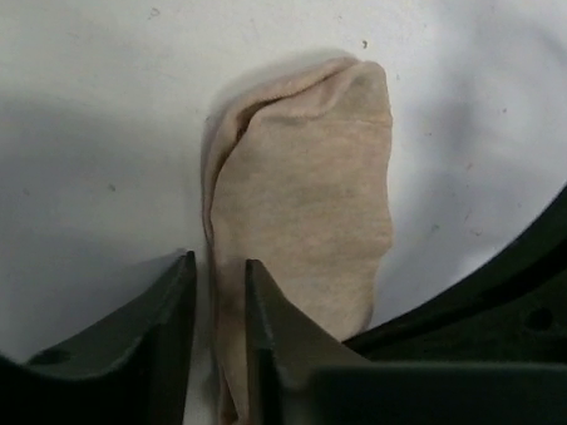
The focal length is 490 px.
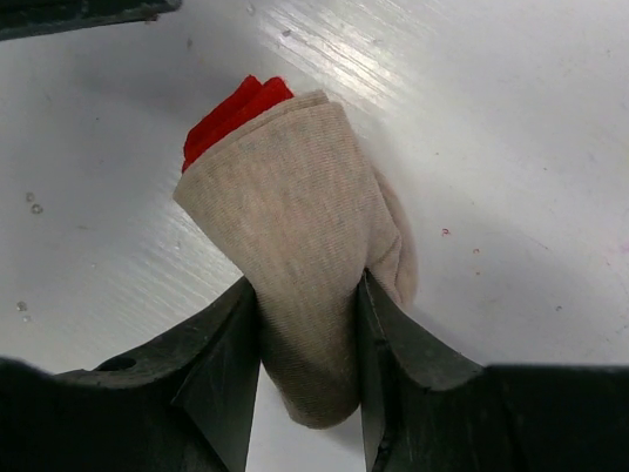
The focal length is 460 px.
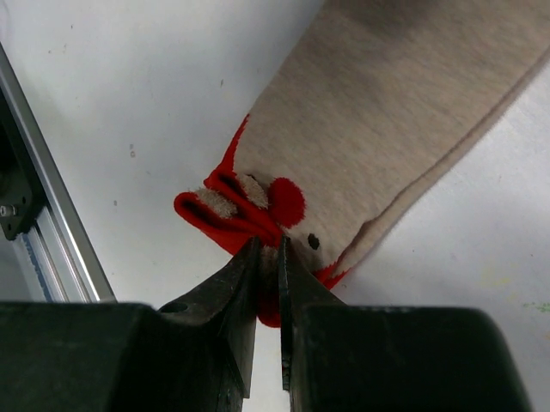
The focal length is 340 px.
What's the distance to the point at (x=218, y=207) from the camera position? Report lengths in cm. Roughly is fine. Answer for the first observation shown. 15cm
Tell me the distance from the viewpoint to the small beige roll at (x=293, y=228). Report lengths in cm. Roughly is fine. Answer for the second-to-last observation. 12cm
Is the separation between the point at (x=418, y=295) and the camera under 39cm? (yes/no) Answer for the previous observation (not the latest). yes
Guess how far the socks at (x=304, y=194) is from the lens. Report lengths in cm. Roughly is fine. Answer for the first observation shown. 17cm
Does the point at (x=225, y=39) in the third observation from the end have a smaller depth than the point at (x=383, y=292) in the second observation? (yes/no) no
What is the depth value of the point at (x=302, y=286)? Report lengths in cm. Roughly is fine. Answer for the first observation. 18cm
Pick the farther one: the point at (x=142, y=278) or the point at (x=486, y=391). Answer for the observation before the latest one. the point at (x=142, y=278)
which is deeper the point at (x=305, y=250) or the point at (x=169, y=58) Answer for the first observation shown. the point at (x=305, y=250)
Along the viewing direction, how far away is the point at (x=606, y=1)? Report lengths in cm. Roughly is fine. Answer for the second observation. 14cm
